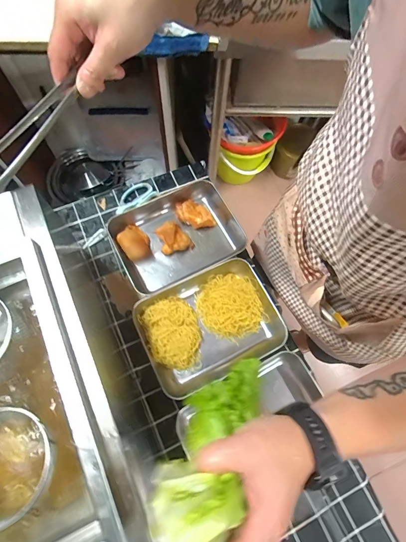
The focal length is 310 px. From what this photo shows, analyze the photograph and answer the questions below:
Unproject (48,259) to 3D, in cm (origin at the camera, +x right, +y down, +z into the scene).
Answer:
(-20.9, -1.6, 41.8)

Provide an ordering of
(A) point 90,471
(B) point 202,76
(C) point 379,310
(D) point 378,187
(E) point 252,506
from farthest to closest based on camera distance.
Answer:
1. (B) point 202,76
2. (C) point 379,310
3. (A) point 90,471
4. (E) point 252,506
5. (D) point 378,187

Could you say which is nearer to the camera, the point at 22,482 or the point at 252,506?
the point at 252,506

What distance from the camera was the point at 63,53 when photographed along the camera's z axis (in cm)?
30.0

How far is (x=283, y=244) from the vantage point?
1.999 ft

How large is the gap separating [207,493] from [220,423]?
0.171 ft

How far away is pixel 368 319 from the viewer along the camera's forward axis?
442 millimetres

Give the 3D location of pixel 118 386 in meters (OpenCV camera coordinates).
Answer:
(-0.157, 0.215, 0.577)

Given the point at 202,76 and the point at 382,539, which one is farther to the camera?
the point at 202,76

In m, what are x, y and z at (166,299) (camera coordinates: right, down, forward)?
(-0.073, 0.058, 0.622)

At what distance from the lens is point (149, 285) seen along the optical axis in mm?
644

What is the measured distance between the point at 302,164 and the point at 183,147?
1134 millimetres

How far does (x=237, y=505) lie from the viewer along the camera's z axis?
0.22 meters

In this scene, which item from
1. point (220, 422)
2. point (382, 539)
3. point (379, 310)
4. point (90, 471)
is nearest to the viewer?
point (220, 422)

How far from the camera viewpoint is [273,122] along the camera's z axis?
4.198ft

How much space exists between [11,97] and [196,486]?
1081 mm

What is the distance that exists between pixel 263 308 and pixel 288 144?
1.24 meters

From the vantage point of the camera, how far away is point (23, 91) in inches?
44.78

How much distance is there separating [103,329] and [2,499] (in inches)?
11.38

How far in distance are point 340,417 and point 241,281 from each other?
0.38 metres

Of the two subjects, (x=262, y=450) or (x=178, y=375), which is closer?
(x=262, y=450)

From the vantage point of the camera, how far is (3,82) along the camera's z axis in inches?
32.74

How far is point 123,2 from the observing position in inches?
10.82
